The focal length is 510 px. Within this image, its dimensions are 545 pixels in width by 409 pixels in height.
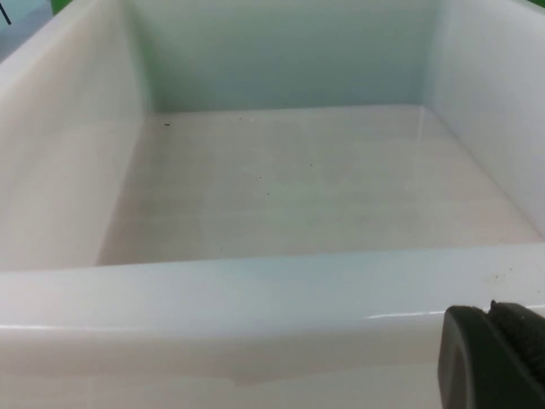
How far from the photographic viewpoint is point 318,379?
5.72 inches

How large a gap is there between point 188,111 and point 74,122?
0.789ft

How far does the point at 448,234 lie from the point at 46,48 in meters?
0.310

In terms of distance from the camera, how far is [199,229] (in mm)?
404

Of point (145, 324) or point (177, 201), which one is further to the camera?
point (177, 201)

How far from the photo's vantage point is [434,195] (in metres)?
0.440

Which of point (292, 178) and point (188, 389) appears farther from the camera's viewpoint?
point (292, 178)

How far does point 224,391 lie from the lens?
148 millimetres

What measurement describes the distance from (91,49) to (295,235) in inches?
8.48

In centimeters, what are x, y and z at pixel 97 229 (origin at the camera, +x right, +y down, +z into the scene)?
(-12.8, 1.9, 38.2)

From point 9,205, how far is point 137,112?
0.293 m

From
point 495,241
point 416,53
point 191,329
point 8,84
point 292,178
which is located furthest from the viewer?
point 416,53

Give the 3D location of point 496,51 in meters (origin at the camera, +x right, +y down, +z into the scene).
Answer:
(0.194, -0.132, 0.442)

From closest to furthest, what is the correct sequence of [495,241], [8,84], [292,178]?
[8,84]
[495,241]
[292,178]

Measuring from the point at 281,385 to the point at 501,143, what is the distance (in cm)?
36.4

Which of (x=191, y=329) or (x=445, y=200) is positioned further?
(x=445, y=200)

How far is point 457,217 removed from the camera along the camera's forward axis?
41.3 cm

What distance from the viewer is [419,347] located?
136 mm

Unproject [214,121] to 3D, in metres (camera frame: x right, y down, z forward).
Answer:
(-0.064, -0.092, 0.570)

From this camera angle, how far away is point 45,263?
0.292 meters

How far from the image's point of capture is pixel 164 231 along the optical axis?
1.323ft

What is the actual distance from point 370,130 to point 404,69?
0.289 ft

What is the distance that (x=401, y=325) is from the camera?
131 mm
